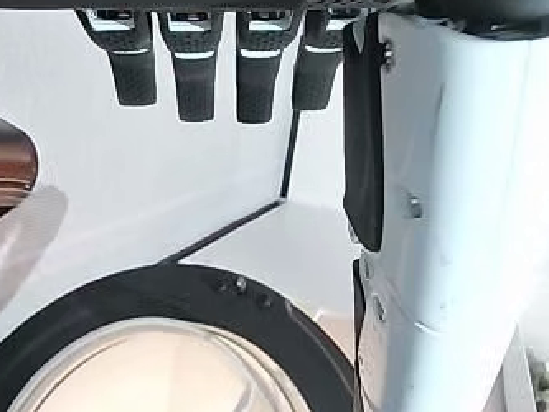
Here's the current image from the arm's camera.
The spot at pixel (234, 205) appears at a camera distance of 152.8cm.
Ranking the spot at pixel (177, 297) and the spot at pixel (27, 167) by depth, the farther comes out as the spot at pixel (177, 297).
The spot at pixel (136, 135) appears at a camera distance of 101.0cm.
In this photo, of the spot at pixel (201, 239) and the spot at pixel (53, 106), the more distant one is the spot at pixel (201, 239).
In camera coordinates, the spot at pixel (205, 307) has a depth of 56.3cm.
